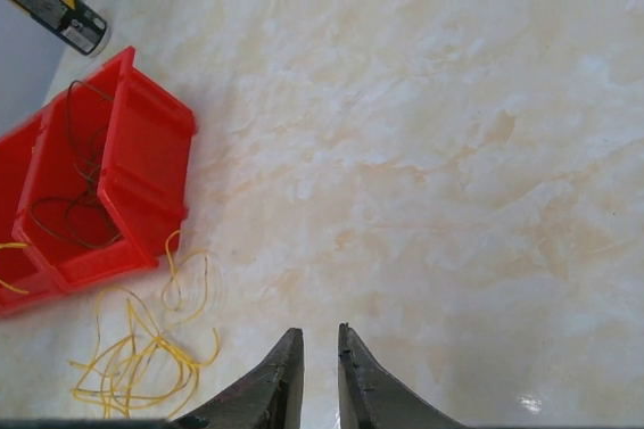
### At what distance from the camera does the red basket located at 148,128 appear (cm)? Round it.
36

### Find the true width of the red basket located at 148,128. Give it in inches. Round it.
5

